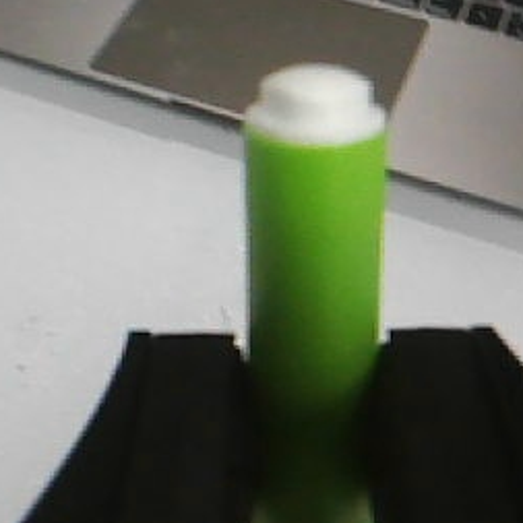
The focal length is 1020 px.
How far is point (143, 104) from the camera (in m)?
0.461
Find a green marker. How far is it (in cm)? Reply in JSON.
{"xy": [313, 120], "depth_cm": 9.6}
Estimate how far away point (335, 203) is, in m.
0.098
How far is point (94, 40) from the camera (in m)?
0.474
